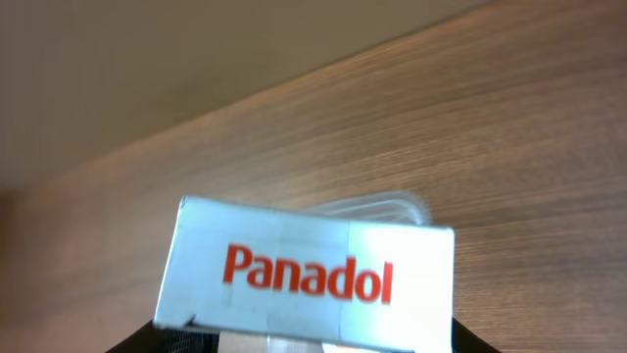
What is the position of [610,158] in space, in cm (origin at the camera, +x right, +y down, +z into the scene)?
(25.3, -1.4, 26.6)

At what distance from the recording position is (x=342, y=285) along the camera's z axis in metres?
0.062

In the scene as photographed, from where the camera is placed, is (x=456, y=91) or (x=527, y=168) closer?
(x=527, y=168)

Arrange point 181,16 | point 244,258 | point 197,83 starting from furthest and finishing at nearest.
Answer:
point 197,83
point 181,16
point 244,258

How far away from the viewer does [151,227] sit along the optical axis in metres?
0.457

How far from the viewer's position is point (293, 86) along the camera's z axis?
0.429m

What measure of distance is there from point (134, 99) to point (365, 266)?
460 mm

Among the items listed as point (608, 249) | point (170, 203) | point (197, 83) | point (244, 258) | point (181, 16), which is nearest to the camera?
point (244, 258)

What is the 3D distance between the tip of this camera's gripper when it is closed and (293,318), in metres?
0.036

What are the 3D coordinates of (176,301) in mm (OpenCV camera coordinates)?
(-26, 24, 61)

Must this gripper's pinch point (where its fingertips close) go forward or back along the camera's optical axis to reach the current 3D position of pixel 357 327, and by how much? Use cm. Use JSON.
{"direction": "back", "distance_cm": 3.6}

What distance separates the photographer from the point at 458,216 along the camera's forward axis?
0.299 metres

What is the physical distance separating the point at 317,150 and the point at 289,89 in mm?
105

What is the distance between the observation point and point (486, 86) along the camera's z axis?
32.5 centimetres

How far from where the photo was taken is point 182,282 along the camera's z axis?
0.062 metres

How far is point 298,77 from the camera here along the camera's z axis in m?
0.429

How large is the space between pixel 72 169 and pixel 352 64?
0.542 metres

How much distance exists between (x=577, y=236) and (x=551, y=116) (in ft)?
0.365

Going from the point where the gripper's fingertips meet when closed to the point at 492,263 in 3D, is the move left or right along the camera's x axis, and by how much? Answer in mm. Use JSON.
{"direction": "right", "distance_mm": 160}

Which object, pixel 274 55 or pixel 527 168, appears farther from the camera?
pixel 274 55

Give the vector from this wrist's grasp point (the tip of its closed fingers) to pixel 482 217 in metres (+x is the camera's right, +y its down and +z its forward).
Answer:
(0.158, 0.004, 0.196)

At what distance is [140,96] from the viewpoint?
1.399 ft

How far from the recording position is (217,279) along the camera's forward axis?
0.205 feet

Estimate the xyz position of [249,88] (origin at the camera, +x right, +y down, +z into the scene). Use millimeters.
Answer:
(-85, -120, 439)

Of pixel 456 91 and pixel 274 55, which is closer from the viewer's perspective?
pixel 456 91

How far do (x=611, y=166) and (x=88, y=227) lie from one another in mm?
672

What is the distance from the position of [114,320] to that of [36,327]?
6.69 inches
